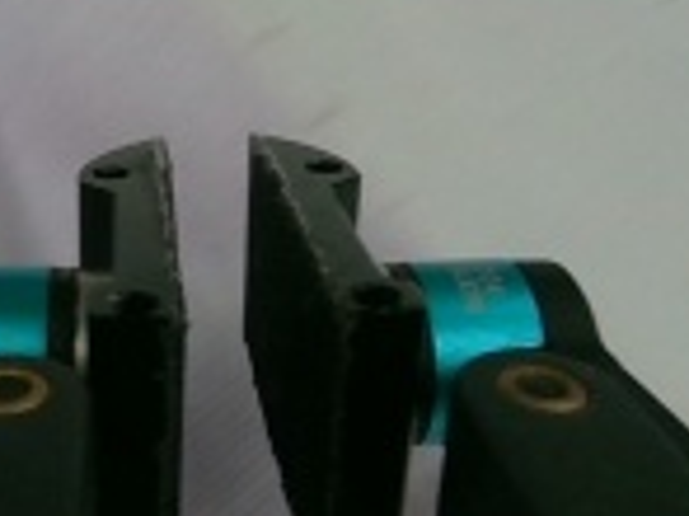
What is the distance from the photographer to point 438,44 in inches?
7.31

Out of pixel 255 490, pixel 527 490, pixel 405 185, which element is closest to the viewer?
pixel 527 490

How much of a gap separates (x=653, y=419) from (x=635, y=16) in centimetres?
13.1

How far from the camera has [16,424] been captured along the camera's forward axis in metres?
0.063

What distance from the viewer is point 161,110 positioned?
0.169 metres

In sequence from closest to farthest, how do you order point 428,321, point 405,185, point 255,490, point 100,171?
point 428,321 < point 100,171 < point 255,490 < point 405,185

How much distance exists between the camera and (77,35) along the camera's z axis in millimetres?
173

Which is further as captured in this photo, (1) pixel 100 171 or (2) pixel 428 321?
(1) pixel 100 171

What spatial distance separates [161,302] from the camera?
0.262 feet

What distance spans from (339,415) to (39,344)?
0.024m

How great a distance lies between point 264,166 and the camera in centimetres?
11.3

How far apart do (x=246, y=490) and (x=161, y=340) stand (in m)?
0.070

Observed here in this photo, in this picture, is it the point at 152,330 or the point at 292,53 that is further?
the point at 292,53

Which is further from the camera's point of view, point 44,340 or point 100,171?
point 100,171

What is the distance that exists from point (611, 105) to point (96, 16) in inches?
3.53

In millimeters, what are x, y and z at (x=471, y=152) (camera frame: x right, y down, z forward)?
(20, -18, 176)

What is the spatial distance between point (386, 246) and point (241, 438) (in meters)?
0.039

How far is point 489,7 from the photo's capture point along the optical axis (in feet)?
0.628

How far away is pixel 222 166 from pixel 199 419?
0.043 meters

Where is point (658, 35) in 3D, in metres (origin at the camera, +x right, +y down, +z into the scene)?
(0.054, -0.040, 0.195)

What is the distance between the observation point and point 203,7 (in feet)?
0.592

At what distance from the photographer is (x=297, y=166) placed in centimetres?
10.9

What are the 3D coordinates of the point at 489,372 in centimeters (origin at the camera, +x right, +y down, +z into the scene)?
(1.0, 0.8, 7.6)
